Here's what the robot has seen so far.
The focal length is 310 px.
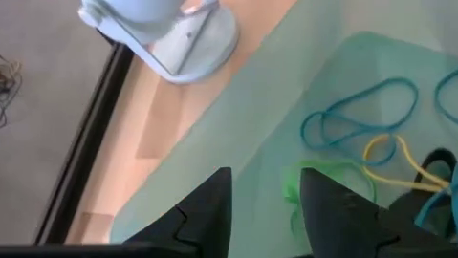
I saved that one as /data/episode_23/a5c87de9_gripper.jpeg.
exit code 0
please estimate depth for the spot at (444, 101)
0.202 meters
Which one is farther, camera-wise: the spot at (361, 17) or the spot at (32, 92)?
the spot at (32, 92)
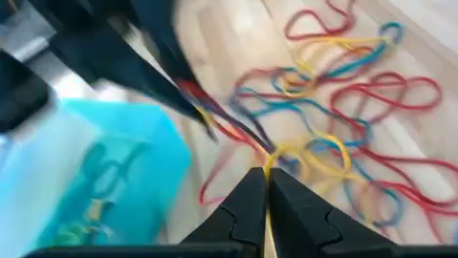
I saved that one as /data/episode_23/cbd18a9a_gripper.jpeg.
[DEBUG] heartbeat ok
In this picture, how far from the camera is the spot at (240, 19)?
0.412 meters
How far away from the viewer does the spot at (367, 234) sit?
0.061 meters
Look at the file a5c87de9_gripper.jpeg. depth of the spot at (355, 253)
0.066 meters
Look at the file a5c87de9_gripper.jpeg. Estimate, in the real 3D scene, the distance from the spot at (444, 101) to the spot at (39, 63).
2.554 meters
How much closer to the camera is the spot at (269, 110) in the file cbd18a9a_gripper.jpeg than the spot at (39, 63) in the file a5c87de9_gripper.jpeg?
1.919 meters
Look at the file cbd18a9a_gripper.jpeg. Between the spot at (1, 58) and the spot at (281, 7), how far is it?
0.316 meters
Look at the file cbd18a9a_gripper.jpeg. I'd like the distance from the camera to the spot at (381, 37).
0.294 meters
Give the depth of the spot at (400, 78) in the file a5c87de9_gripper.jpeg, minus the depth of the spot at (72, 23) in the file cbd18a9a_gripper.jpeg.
0.052 meters
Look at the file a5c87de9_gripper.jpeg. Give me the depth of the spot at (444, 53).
0.216 meters
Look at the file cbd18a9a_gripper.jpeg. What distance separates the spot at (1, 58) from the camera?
0.159 meters
